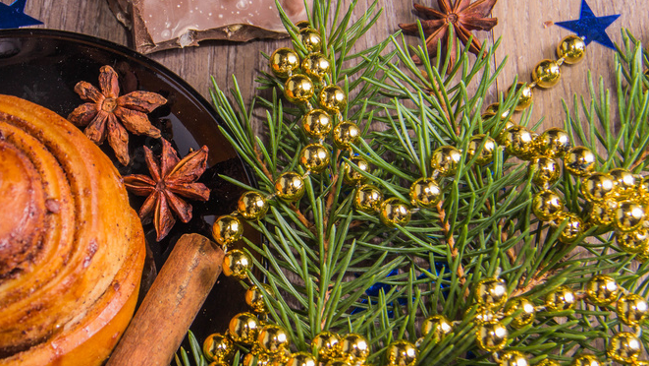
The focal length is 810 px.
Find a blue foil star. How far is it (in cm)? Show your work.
Pixel: (590, 26)
Opposite edges: (560, 21), (615, 46)
Span in pixels = sqrt((615 - 560)^2 + (46 - 21)^2) = 60 px
Real span: about 1.9 cm
Depth = focal length * real span / span in pixels = 810 * 1.9 / 60 = 25.6 cm
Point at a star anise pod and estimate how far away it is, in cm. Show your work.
Pixel: (114, 113)
Opposite edges: (74, 90), (161, 136)
Span in pixels = sqrt((161 - 74)^2 + (136 - 90)^2) = 98 px
Real span: about 2.8 cm
Depth = focal length * real span / span in pixels = 810 * 2.8 / 98 = 23.1 cm
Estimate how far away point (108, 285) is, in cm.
19.5
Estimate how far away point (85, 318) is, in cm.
19.2
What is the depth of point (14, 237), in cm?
18.0
